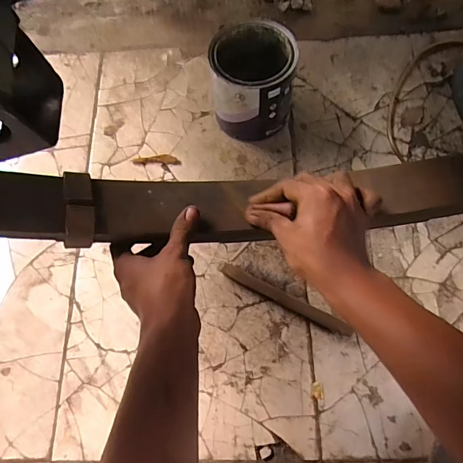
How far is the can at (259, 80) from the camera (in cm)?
72.6
